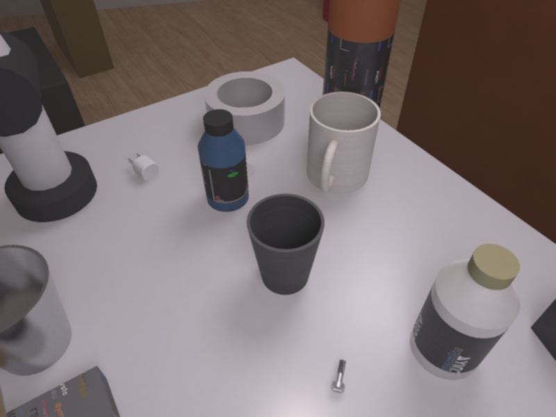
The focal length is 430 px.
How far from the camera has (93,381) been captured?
0.34 meters

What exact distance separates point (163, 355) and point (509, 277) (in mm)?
285

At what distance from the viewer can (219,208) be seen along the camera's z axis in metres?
0.50

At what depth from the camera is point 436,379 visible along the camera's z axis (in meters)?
0.36

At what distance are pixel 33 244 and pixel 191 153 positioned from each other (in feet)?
0.71

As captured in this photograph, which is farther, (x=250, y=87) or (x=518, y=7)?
(x=518, y=7)

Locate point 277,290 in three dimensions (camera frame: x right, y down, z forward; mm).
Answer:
(0, 79, 416)

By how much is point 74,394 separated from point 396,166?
0.43 meters

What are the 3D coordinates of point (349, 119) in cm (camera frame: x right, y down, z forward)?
(8.8, -10.9, 52.9)

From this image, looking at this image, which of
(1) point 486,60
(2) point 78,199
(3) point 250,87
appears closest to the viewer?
(2) point 78,199

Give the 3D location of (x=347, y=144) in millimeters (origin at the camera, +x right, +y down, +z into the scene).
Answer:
(75, -69, 465)

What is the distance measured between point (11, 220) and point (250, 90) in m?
0.35

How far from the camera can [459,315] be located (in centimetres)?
30.4

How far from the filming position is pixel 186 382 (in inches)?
14.36

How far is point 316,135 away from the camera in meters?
0.48

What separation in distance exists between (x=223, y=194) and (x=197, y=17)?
100.21 inches

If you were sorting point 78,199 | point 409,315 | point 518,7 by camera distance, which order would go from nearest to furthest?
point 409,315, point 78,199, point 518,7

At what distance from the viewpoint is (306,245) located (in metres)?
0.36

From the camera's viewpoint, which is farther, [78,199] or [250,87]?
[250,87]

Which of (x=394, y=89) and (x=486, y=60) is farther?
(x=394, y=89)

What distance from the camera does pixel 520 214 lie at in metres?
0.89

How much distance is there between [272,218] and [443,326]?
178 millimetres

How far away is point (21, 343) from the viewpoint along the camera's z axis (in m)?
0.33
